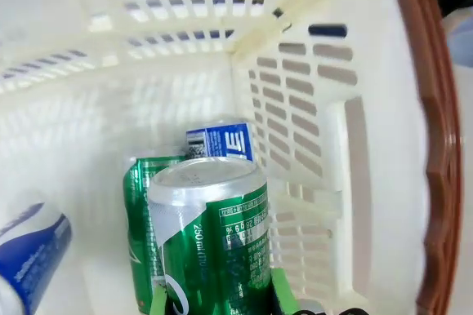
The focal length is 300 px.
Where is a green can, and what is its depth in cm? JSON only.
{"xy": [213, 272], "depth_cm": 10.9}
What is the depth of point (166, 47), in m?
0.201
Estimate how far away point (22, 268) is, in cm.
13.2
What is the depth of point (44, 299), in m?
0.243
